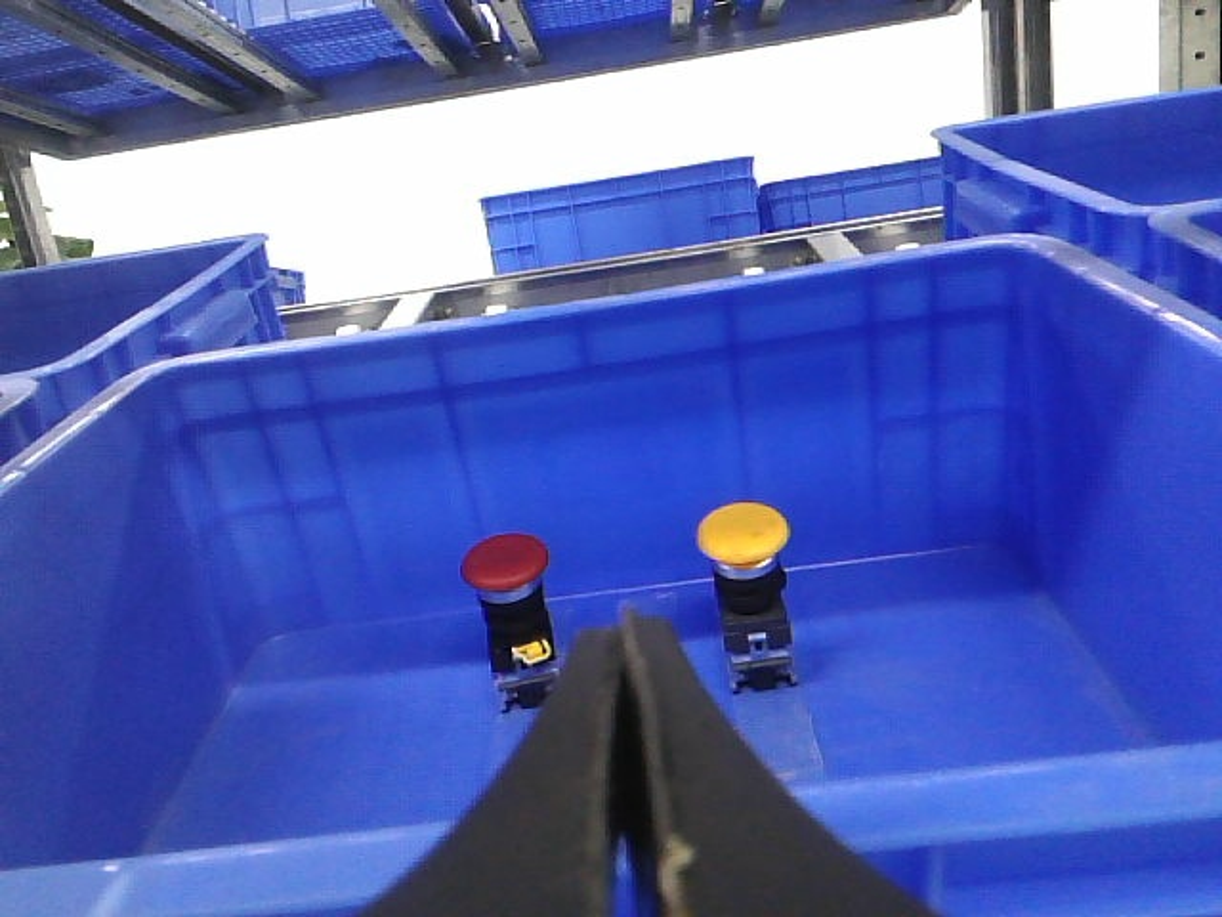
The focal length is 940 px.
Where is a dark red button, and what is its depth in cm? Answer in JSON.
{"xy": [506, 562], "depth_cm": 41.2}
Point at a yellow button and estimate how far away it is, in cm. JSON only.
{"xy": [739, 533], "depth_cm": 39.5}
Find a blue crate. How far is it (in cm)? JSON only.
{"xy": [243, 663], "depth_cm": 48.8}
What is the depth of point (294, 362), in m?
0.450
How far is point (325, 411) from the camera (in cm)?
46.0
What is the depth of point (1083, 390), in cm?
38.3
